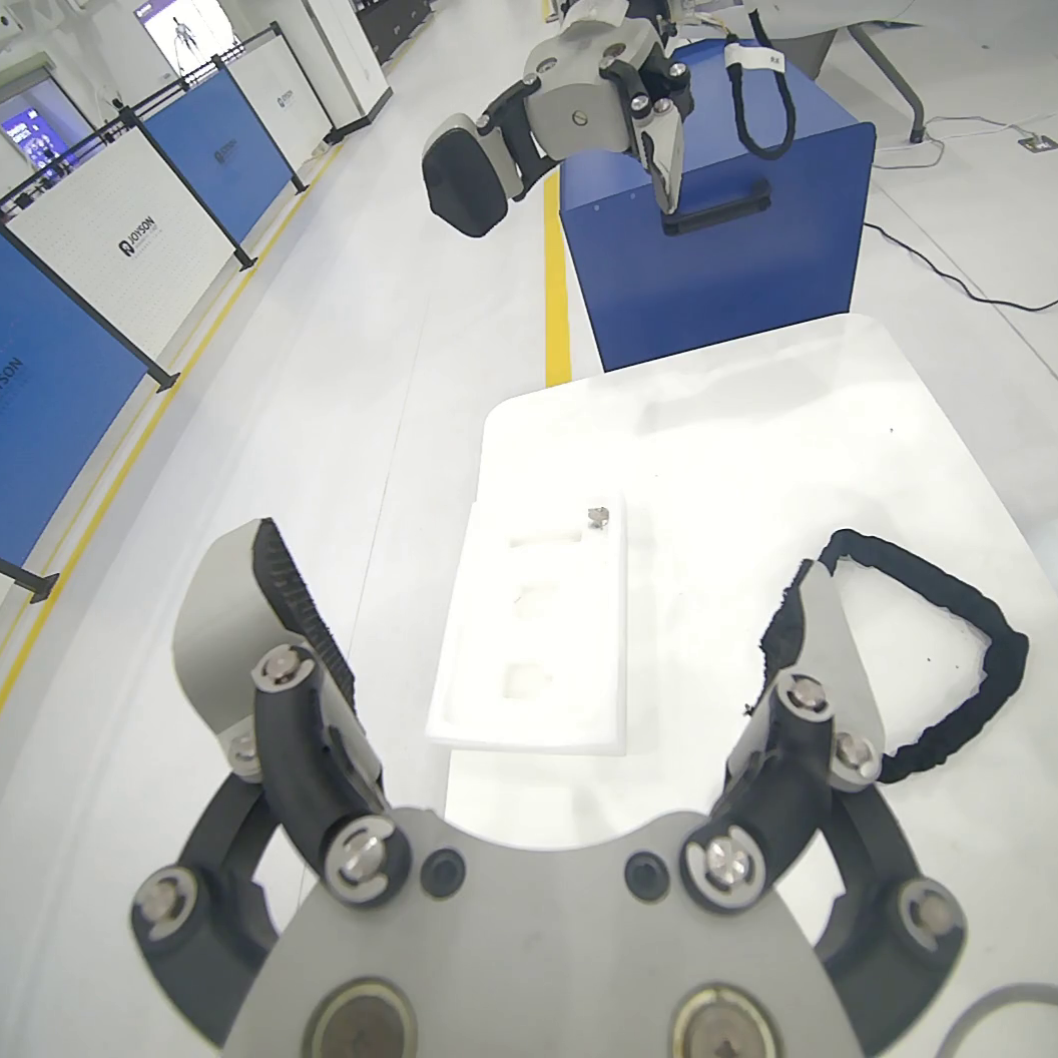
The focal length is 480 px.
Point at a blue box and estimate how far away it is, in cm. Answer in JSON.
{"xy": [658, 296], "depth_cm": 73.4}
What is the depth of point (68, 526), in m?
2.292
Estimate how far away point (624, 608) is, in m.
0.537
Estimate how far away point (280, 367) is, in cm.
250.0
